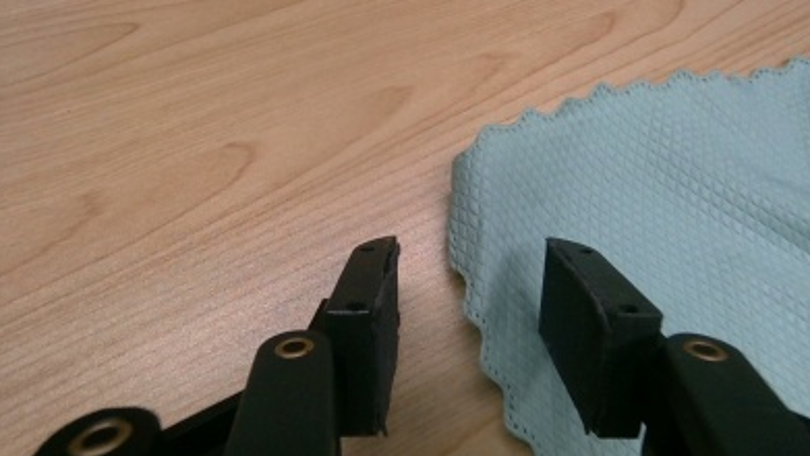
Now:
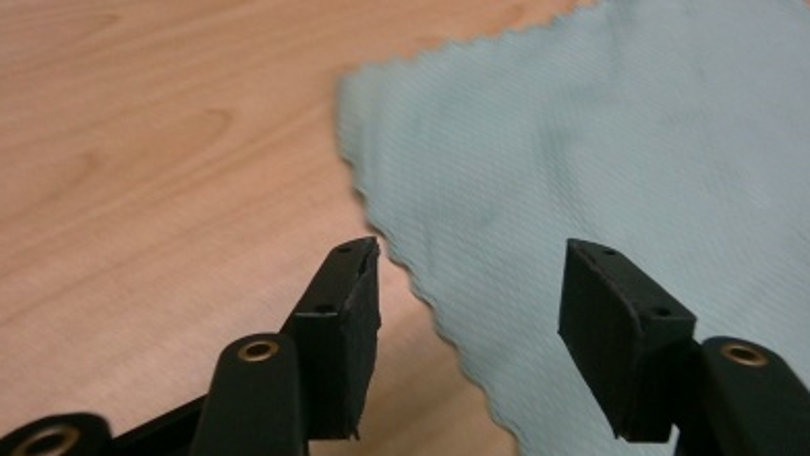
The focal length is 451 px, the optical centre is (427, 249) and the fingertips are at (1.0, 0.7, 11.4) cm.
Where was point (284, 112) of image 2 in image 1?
[319, 148]
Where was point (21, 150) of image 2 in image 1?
[14, 189]
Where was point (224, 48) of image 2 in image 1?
[255, 65]
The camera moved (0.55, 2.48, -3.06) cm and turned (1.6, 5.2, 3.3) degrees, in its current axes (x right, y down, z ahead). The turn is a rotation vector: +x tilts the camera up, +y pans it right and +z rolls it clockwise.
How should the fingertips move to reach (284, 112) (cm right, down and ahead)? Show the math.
Match in image 1: (319, 148)
Lens distortion: small
With the camera's turn undone = (319, 148) rotated by (-1.6, -5.2, -3.3) degrees = (270, 166)
Shift in y = 166 - 112 = 54 px
Pixels from centre = 166 - 249 = -83 px
Depth = (focal length * move down - pixels from centre * move ahead) / shift = (451 * 2.48 - (-83) * (-3.06)) / 54 = (1118.48 - 253.98) / 54 = 864.5 / 54 = 16.0 cm
Right of the camera = (x - centre x) * depth / focal length = (284 - 427) * 16.0 / 451 = -5.1 cm
Down from the camera = (y - centre y) * depth / focal length = (112 - 249) * 16.0 / 451 = -4.9 cm
Offset = (right, down, depth) - fingertips = (-5.1, -4.9, 16.0) - (1.0, 0.7, 11.4) = (-6.1, -5.6, 4.6) cm
If I closed now, would that point be between the fingertips? no
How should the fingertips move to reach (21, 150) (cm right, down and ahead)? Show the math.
Match in image 1: (14, 189)
Lens distortion: small
With the camera's turn undone = (14, 189) rotated by (-1.6, -5.2, -3.3) degrees = (-70, 224)
Shift in x = -70 - 21 = -91 px
Pixels from centre = -70 - 427 = -497 px
Depth = (focal length * move right - pixels from centre * move ahead) / shift = (451 * 0.55 - (-497) * (-3.06)) / (-91) = (248.05 - 1520.82) / (-91) = -1272.77 / (-91) = 14.0 cm
Right of the camera = (x - centre x) * depth / focal length = (21 - 427) * 14.0 / 451 = -12.6 cm
Down from the camera = (y - centre y) * depth / focal length = (150 - 249) * 14.0 / 451 = -3.1 cm
Offset = (right, down, depth) - fingertips = (-12.6, -3.1, 14.0) - (1.0, 0.7, 11.4) = (-13.6, -3.8, 2.6) cm
If I closed now, would that point be between the fingertips? no
